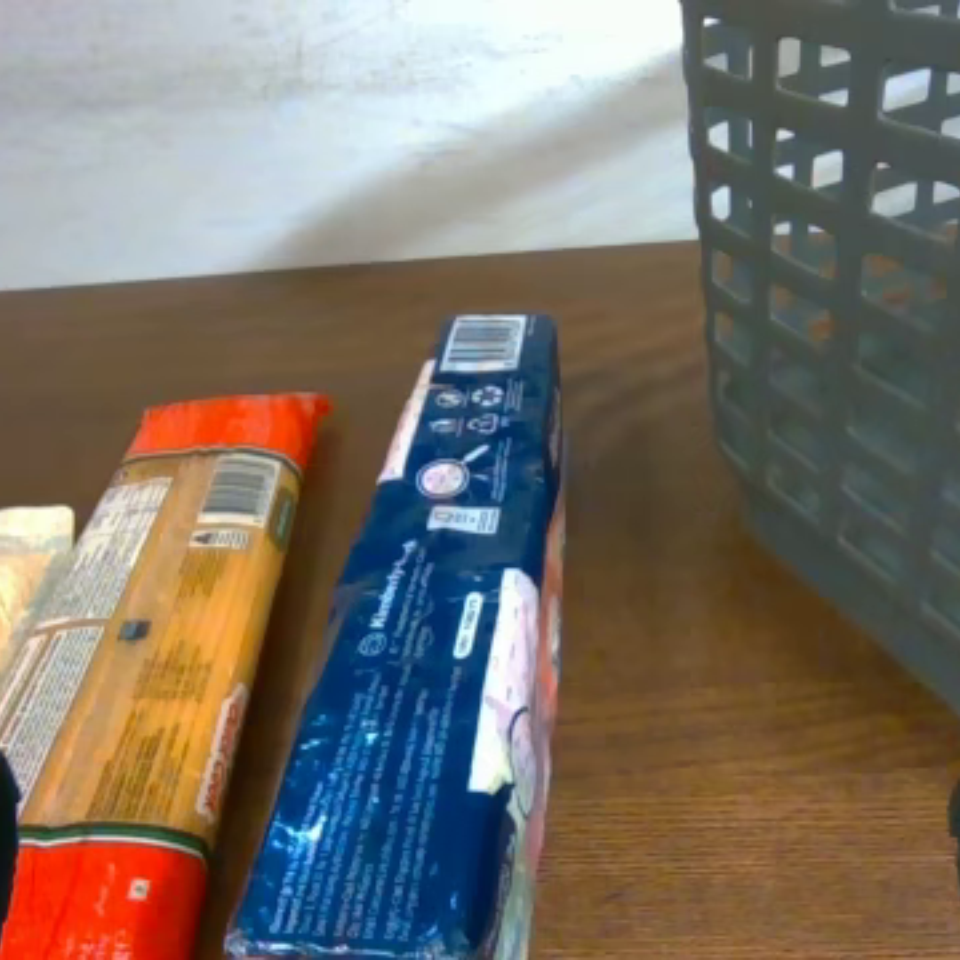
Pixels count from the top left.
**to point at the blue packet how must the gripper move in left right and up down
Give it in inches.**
left by 1.0 / down by 3.1

